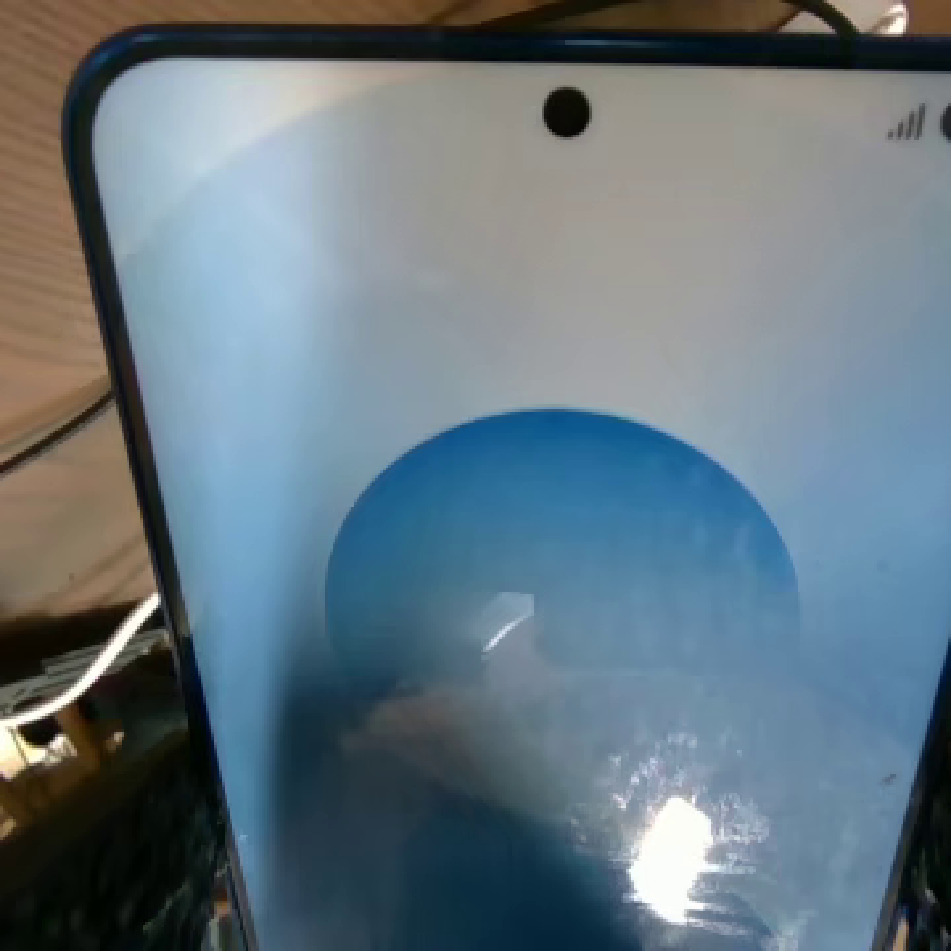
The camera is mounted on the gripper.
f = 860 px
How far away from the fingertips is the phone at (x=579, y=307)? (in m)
~0.055 meters
